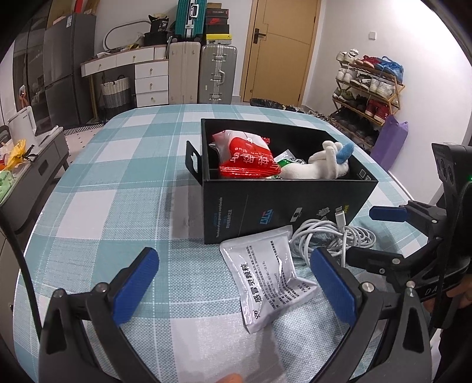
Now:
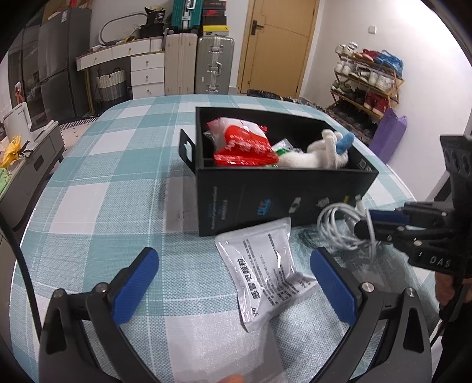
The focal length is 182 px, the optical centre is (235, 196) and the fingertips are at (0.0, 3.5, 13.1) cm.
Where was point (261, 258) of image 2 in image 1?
[263, 264]
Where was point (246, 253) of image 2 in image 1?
[249, 259]
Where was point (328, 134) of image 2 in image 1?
[328, 145]
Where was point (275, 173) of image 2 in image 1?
[277, 184]
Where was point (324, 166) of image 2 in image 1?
[325, 176]
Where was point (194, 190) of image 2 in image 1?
[200, 199]
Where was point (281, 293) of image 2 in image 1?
[282, 297]
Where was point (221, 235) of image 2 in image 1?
[225, 242]
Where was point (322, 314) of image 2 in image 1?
[322, 318]
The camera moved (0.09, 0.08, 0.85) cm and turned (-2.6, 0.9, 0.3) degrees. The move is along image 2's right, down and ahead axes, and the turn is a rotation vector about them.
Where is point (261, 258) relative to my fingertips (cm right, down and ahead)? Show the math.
Same point in image 1: (263, 264)
Lens distortion: small
Corrected for the turn = (263, 264) rotated by (2.6, -0.9, -0.3) degrees = (260, 254)
Parallax in y = 254 - 258 = -4 px, too small to triangulate
Depth ≈ 14.2 cm
Right of the camera ≈ 2.2 cm
Down from the camera ≈ 5.2 cm
From the fingertips = (right, down, depth) - fingertips = (2.2, 5.2, 14.2) - (0.0, 3.5, 13.1) = (2.2, 1.7, 1.1) cm
Between the fingers? no
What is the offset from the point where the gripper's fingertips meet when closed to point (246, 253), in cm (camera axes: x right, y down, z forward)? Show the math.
Same point in image 1: (249, 259)
Lens distortion: small
Corrected for the turn = (249, 259) rotated by (2.6, -0.9, -0.3) degrees = (246, 250)
Parallax in y = 250 - 253 = -3 px, too small to triangulate
Depth ≈ 14.4 cm
Right of the camera ≈ 1.0 cm
Down from the camera ≈ 4.7 cm
From the fingertips = (right, down, depth) - fingertips = (1.0, 4.7, 14.4) - (0.0, 3.5, 13.1) = (1.0, 1.2, 1.3) cm
Between the fingers? maybe
